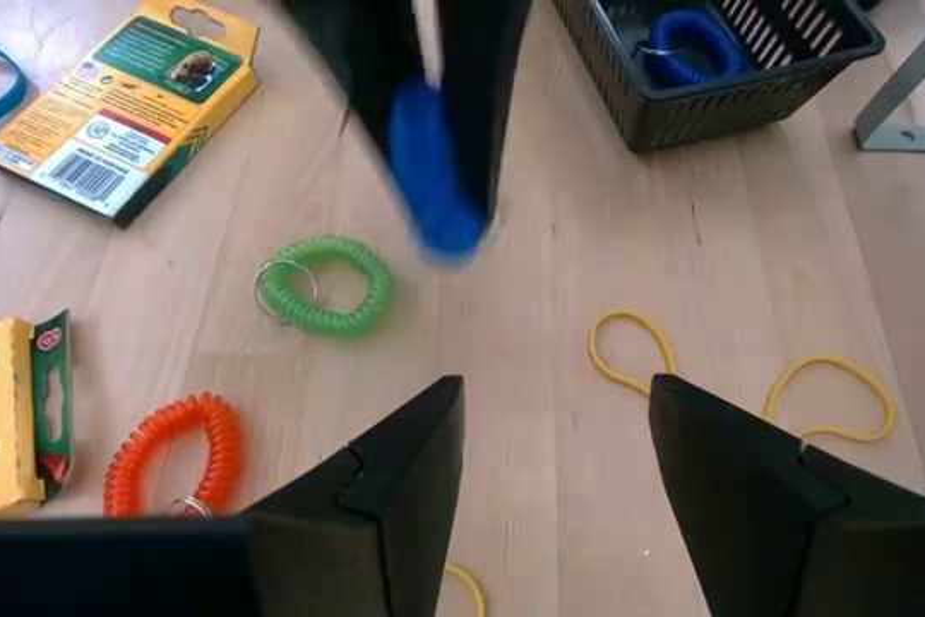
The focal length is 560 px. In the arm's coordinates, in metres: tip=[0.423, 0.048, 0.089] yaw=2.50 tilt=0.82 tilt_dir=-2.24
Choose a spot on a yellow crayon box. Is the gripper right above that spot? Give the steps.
Yellow crayon box: at (108, 136)
Going straight down, the gripper lands at: (532, 482)
Gap right in the image ≈ -0.185 m
Gap up in the image ≈ 0.141 m
Image right, in the arm's axes = (cos(yaw), sin(yaw)) = (cos(2.50), sin(2.50)) = (-0.801, 0.598)
Image up, in the arm's axes = (-sin(yaw), cos(yaw)) = (-0.598, -0.801)
Move = gap right × image right + gap up × image up = -0.185 × (-0.801, 0.598) + 0.141 × (-0.598, -0.801) = (0.064, -0.224) m
Goal = tip + move = (0.423, 0.048) + (0.064, -0.224) = (0.487, -0.176) m
Distance to move = √(0.064² + (-0.224)²) = 0.233 m
Lined up (within 0.02 m)? 0.233 ≥ 0.02, so no
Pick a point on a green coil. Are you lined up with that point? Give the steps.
Green coil: at (326, 249)
Going straight down, the gripper lands at: (532, 482)
Gap right in the image ≈ -0.086 m
Gap up in the image ≈ 0.092 m
Image right, in the arm's axes = (cos(yaw), sin(yaw)) = (cos(2.50), sin(2.50)) = (-0.801, 0.598)
Image up, in the arm's axes = (-sin(yaw), cos(yaw)) = (-0.598, -0.801)
Move = gap right × image right + gap up × image up = -0.086 × (-0.801, 0.598) + 0.092 × (-0.598, -0.801) = (0.014, -0.125) m
Goal = tip + move = (0.423, 0.048) + (0.014, -0.125) = (0.437, -0.077) m
Distance to move = √(0.014² + (-0.125)²) = 0.126 m
Lined up (within 0.02 m)? 0.126 ≥ 0.02, so no
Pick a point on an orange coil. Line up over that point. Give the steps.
Orange coil: at (202, 410)
Going straight down, the gripper lands at: (532, 482)
Gap right in the image ≈ -0.118 m
Gap up in the image ≈ 0.021 m
Image right, in the arm's axes = (cos(yaw), sin(yaw)) = (cos(2.50), sin(2.50)) = (-0.801, 0.598)
Image up, in the arm's axes = (-sin(yaw), cos(yaw)) = (-0.598, -0.801)
Move = gap right × image right + gap up × image up = -0.118 × (-0.801, 0.598) + 0.021 × (-0.598, -0.801) = (0.082, -0.087) m
Goal = tip + move = (0.423, 0.048) + (0.082, -0.087) = (0.505, -0.039) m
Distance to move = √(0.082² + (-0.087)²) = 0.120 m
Already lined up (within 0.02 m)? 0.120 ≥ 0.02, so no
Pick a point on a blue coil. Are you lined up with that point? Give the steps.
Blue coil: at (691, 26)
Going straight down, the gripper lands at: (532, 482)
Gap right in the image ≈ 0.085 m
Gap up in the image ≈ 0.226 m
Image right, in the arm's axes = (cos(yaw), sin(yaw)) = (cos(2.50), sin(2.50)) = (-0.801, 0.598)
Image up, in the arm's axes = (-sin(yaw), cos(yaw)) = (-0.598, -0.801)
Move = gap right × image right + gap up × image up = 0.085 × (-0.801, 0.598) + 0.226 × (-0.598, -0.801) = (-0.203, -0.130) m
Goal = tip + move = (0.423, 0.048) + (-0.203, -0.130) = (0.220, -0.082) m
Distance to move = √((-0.203)² + (-0.130)²) = 0.241 m
Lined up (within 0.02 m)? 0.241 ≥ 0.02, so no
